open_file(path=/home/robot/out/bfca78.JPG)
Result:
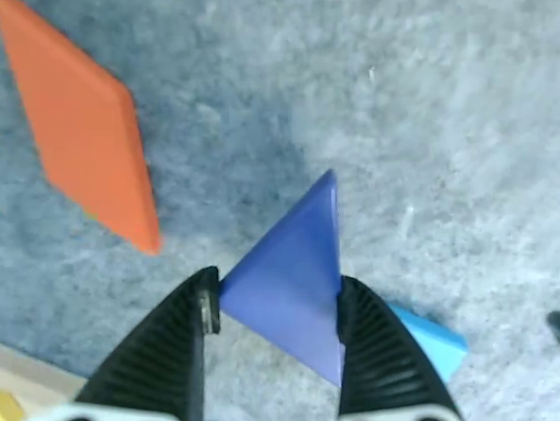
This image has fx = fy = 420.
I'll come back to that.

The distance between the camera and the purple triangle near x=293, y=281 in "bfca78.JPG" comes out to 0.112 m.
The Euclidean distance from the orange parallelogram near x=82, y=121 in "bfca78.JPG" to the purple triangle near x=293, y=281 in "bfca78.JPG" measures 0.069 m.
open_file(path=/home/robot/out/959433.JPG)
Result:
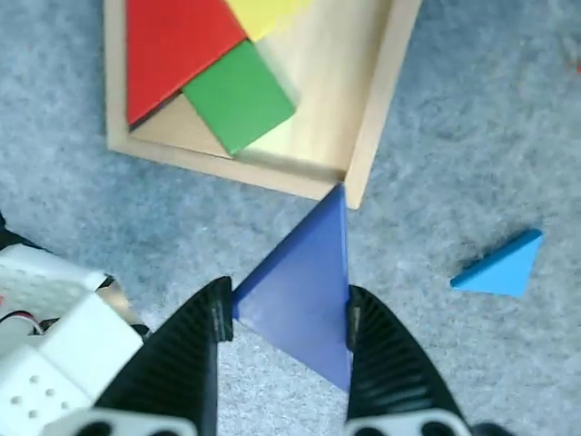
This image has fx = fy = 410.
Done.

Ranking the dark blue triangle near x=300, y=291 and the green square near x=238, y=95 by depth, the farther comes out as the green square.
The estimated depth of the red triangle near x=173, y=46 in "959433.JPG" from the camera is 0.166 m.
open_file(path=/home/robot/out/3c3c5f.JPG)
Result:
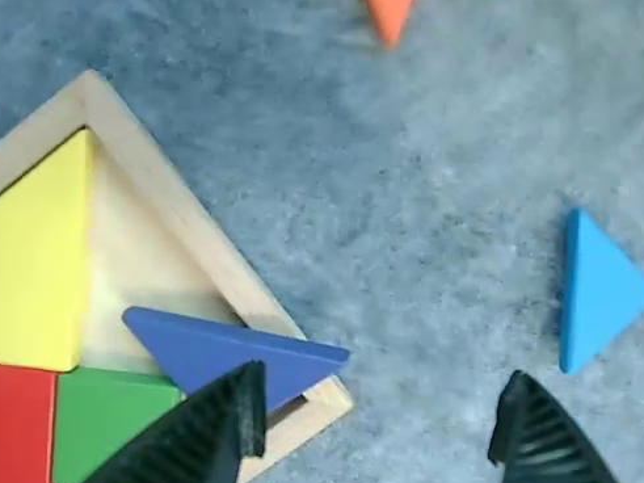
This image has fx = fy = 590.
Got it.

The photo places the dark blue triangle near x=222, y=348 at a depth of 0.166 m.
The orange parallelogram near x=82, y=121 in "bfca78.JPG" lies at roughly 0.112 m from the camera.
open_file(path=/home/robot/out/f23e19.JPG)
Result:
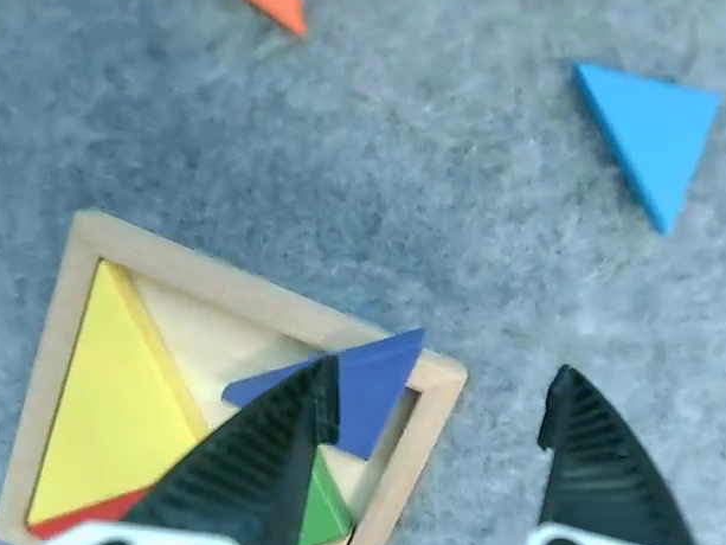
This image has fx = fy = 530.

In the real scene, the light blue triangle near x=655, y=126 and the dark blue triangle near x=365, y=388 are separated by 0.098 m, point to point.
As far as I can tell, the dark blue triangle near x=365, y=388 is 0.142 m from the camera.
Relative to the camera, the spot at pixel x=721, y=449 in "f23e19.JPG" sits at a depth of 0.150 m.
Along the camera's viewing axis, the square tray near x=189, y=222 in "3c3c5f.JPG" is 0.169 m out.
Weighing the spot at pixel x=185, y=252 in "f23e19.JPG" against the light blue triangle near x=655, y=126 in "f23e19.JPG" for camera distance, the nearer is the light blue triangle near x=655, y=126 in "f23e19.JPG".
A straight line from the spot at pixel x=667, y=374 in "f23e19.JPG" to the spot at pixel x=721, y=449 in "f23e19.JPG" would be 0.028 m long.
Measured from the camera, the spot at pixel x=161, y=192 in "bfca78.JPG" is 0.130 m away.
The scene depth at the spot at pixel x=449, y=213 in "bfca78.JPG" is 0.128 m.
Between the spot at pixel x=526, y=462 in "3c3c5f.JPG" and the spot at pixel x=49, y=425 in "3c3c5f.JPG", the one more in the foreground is the spot at pixel x=526, y=462 in "3c3c5f.JPG".
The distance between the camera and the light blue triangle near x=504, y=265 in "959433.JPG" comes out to 0.198 m.
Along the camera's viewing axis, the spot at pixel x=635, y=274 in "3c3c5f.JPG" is 0.172 m out.
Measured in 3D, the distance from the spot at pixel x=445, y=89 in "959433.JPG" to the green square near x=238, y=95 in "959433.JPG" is 0.087 m.
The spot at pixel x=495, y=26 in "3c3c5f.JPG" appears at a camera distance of 0.171 m.
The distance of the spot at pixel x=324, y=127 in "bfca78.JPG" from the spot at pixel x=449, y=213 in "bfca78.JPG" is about 0.047 m.
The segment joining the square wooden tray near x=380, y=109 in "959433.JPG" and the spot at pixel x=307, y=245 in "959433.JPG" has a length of 0.088 m.
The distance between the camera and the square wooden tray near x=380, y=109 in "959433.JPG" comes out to 0.171 m.
